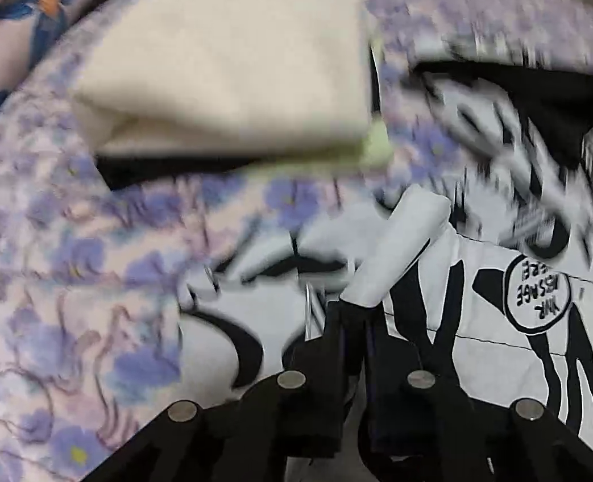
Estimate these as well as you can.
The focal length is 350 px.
### Is pixel [506, 36] more than 40 inches from where the picture was taken?
No

### Pixel [522, 284] or pixel [579, 95]: which one is nearer the camera? Answer in a sentence.
Comparing how far pixel [522, 284] and pixel [579, 95] are from the camera, the nearer is pixel [522, 284].

### If you measured straight from pixel [91, 129] to pixel [522, 284] with a ruler, what would you get? Answer in a sentence.
Going straight from pixel [91, 129] to pixel [522, 284] covers 13.1 inches.

### How far is pixel [479, 59] from me, looking through this camera? Answer in a sentence.
Looking through the camera, pixel [479, 59] is about 11.7 inches away.

### I want to know how far pixel [506, 36] is from pixel [579, 95]. Answer in a sentence.
Pixel [506, 36] and pixel [579, 95] are 8.2 inches apart.

### I'm wondering how far pixel [277, 294] is from pixel [470, 256]. Answer in a sentence.
The 3D distance between pixel [470, 256] and pixel [277, 294] comes to 5.2 inches.

### Is pixel [470, 256] less than 4 inches from the camera?
No

### At what distance from the camera does pixel [277, 294] appear? Answer in a sentence.
Pixel [277, 294] sits 8.4 inches from the camera.

